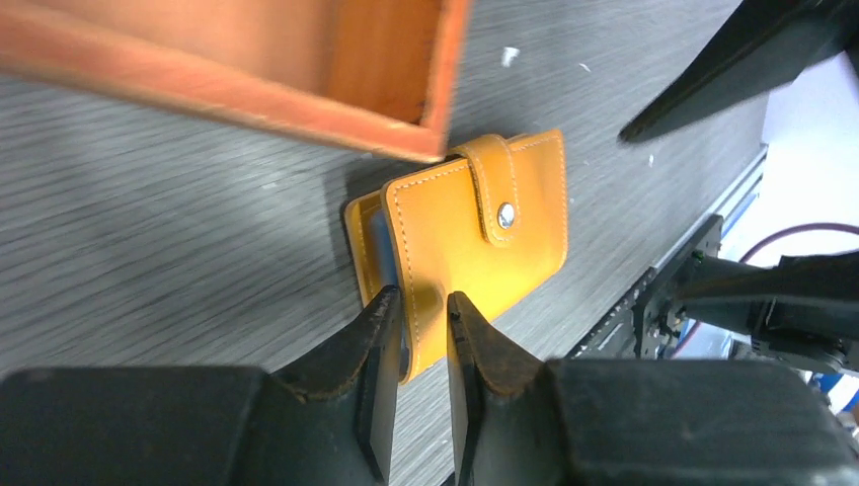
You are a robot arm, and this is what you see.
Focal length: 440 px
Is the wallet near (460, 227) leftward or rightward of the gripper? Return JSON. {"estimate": "right"}
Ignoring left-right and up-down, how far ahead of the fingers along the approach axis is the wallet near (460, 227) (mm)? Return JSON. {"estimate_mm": 20}
